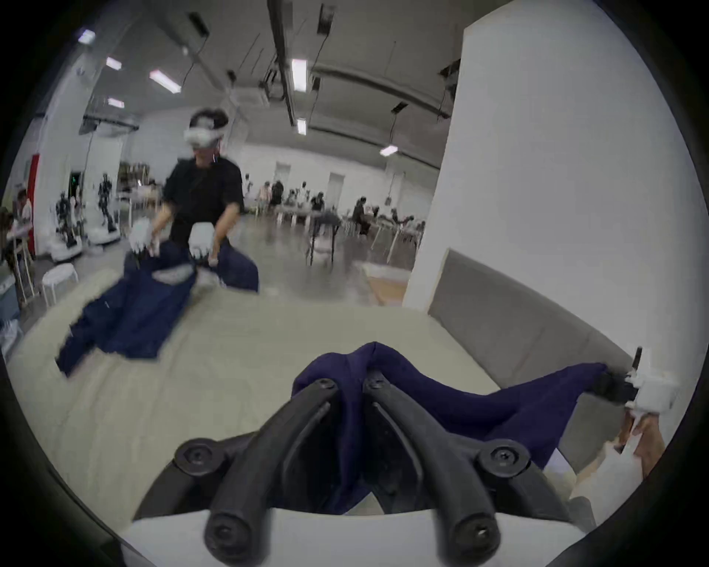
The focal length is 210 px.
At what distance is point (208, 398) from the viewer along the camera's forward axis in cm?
39.0

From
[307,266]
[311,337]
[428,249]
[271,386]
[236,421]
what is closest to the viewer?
[236,421]

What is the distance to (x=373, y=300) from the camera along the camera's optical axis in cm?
247.6

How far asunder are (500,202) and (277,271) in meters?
2.643

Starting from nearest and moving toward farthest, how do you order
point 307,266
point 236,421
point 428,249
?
point 236,421 < point 428,249 < point 307,266

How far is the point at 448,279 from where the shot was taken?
101.2 cm

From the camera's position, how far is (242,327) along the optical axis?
0.698m

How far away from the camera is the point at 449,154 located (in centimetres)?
120.1

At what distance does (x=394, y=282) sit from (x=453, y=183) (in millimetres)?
2219

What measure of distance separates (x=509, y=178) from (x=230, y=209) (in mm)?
1457

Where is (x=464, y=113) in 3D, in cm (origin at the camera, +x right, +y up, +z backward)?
(76.2, 118.5, -100.6)

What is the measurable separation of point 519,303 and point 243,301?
3.750 feet

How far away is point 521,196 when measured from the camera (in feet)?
2.288

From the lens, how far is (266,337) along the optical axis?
26.92 inches

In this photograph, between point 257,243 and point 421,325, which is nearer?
point 421,325

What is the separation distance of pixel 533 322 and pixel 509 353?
15.0 cm

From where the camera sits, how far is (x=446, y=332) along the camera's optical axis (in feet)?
3.367

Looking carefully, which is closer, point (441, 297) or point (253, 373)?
point (253, 373)

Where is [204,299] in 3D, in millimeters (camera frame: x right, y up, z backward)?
(-677, -67, -788)

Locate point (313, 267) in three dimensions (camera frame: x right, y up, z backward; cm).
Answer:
(-63.2, 26.4, -317.0)

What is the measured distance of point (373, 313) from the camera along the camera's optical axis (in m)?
1.065

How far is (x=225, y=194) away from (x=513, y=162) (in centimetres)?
152.6

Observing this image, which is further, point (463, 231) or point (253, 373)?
point (463, 231)
